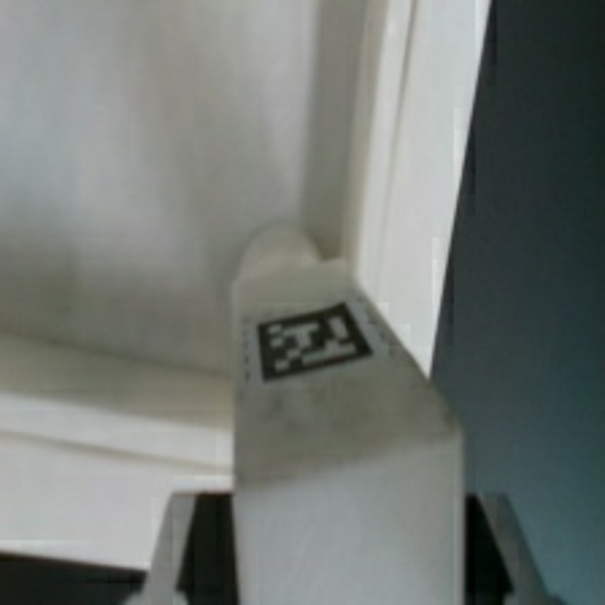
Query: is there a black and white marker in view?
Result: Yes, there's one on the pale piece in the middle.
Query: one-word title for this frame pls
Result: Corner
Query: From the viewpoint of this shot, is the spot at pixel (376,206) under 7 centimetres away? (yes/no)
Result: No.
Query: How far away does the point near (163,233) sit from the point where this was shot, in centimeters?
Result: Roughly 14.5 centimetres.
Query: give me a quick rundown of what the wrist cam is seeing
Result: A pale block-like piece with a black and white square marker sits in the middle, between dark gripper parts at the bottom edge. Behind it is a white panel with raised edges meeting at a corner. The right side is a dark blue-grey area.
